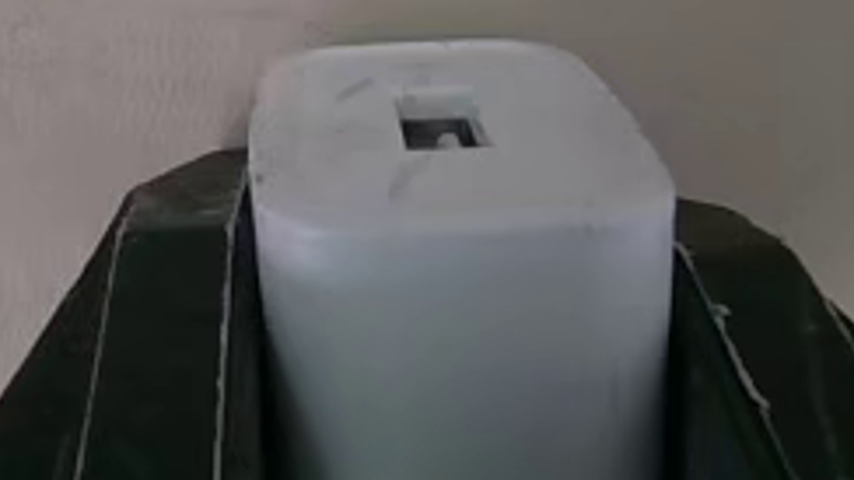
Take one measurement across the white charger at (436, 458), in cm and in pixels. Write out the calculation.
True size: about 2.1 cm
Edges: (285, 458), (659, 458)
Size in pixels = 659 - 285 = 374 px
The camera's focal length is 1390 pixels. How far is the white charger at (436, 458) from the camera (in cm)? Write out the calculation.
Distance = focal length * true size / size in pixels = 1390 * 2.1 / 374 = 7.8 cm
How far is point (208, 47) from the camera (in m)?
0.105
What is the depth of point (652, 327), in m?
0.075
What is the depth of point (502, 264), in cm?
7.2
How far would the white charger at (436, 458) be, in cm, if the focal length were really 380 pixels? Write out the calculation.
Distance = focal length * true size / size in pixels = 380 * 2.1 / 374 = 2.1 cm
